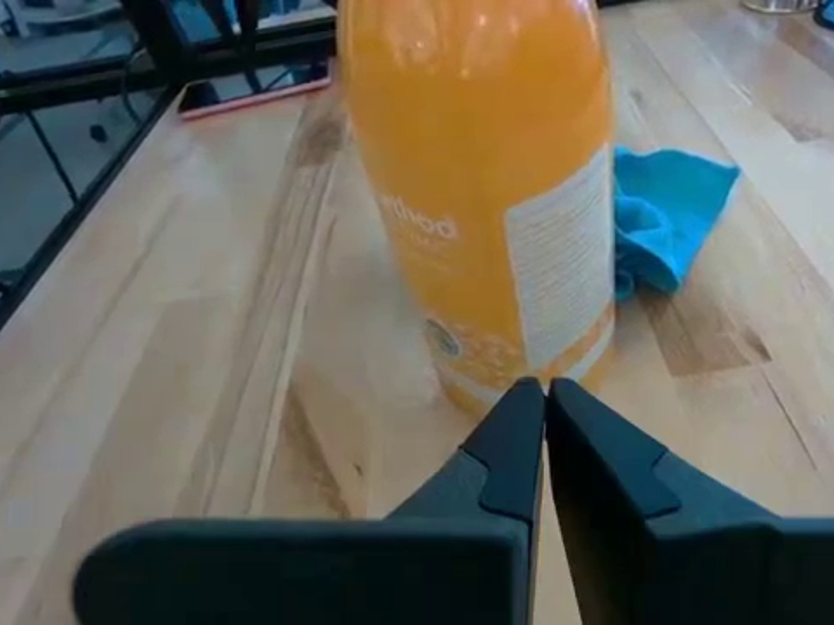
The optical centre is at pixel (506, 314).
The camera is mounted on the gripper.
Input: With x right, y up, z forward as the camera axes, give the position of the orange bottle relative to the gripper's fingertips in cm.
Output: (-1.7, 8.0, 3.6)
